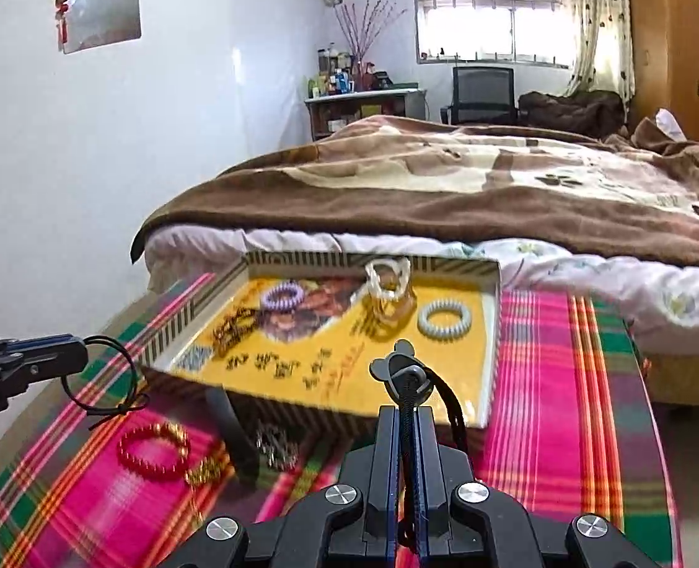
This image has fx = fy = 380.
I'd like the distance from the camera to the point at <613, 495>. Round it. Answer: 18 cm
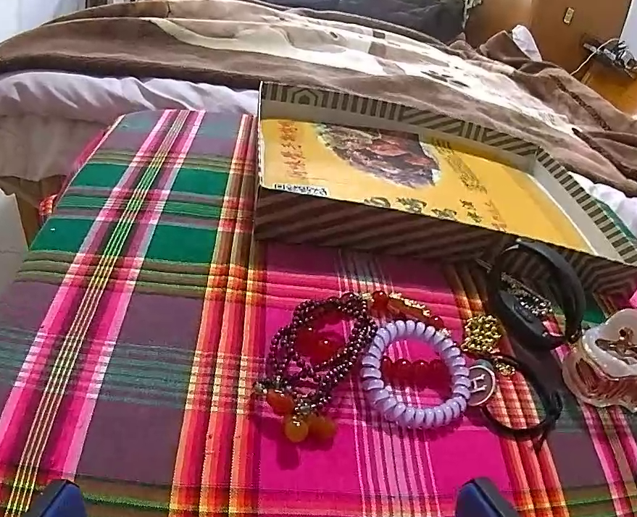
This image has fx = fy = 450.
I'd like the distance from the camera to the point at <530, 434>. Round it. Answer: 19 cm
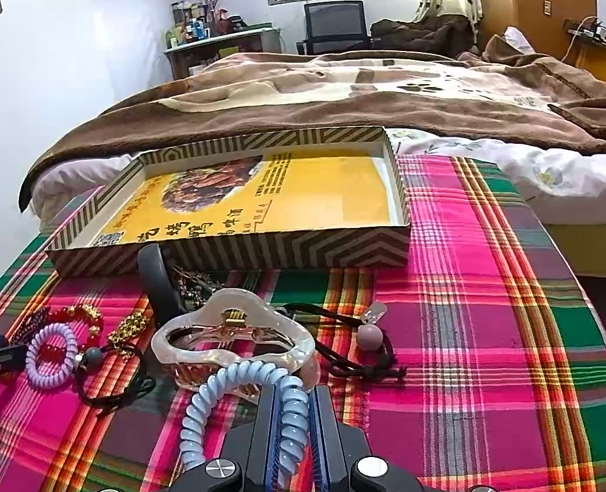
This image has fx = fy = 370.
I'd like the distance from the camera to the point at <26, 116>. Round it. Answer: 122 cm
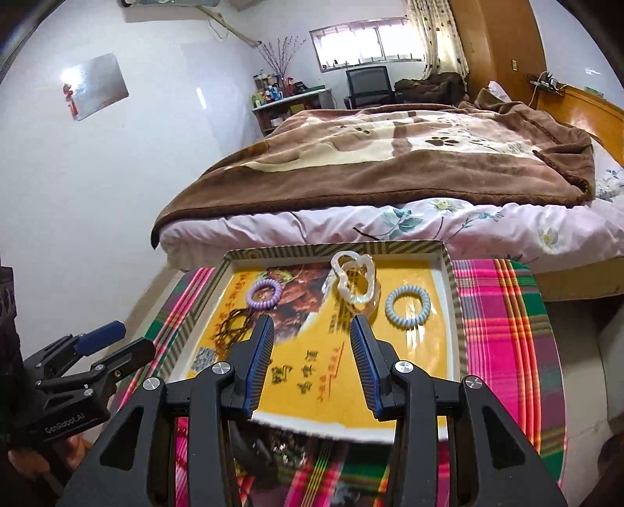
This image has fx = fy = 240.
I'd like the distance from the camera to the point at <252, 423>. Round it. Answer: 20 cm
